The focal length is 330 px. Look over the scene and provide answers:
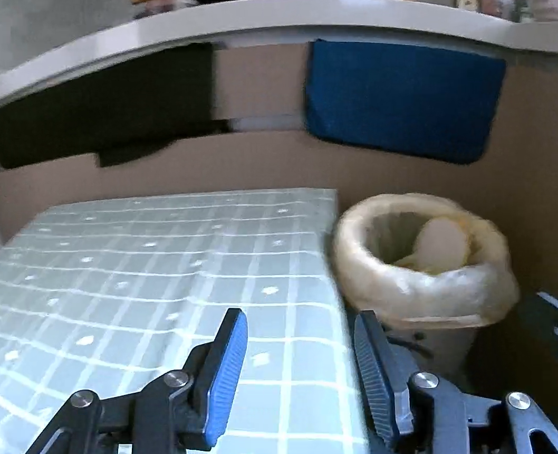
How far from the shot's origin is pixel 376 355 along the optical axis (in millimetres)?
87

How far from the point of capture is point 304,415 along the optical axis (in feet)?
0.698

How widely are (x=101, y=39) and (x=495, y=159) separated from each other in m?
0.792

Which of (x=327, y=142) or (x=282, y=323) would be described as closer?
(x=282, y=323)

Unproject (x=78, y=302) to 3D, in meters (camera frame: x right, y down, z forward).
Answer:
(-0.247, 0.091, 0.336)

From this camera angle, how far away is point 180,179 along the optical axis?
2.012 feet

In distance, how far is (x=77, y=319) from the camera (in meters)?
0.308

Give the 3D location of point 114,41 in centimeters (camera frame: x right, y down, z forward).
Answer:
(-30.2, -33.2, 46.0)

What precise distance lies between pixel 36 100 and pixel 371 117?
70.1 cm

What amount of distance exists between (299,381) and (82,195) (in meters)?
0.646

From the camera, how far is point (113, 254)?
1.414 feet

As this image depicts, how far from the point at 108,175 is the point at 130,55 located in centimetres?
25.0

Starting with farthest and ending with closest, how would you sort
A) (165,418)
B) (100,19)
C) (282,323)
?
(100,19), (282,323), (165,418)

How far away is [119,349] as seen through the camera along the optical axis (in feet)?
0.901

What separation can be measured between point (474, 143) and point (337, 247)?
1.235ft

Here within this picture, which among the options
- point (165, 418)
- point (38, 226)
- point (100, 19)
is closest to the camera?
point (165, 418)

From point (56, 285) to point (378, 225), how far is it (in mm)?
481

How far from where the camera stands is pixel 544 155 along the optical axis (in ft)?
1.356

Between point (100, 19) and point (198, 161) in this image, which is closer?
point (198, 161)

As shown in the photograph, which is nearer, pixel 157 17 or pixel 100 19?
pixel 157 17

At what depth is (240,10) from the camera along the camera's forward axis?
0.434m

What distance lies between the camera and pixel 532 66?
393 mm

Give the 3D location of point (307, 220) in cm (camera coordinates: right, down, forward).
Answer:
(4.3, -1.0, 48.6)
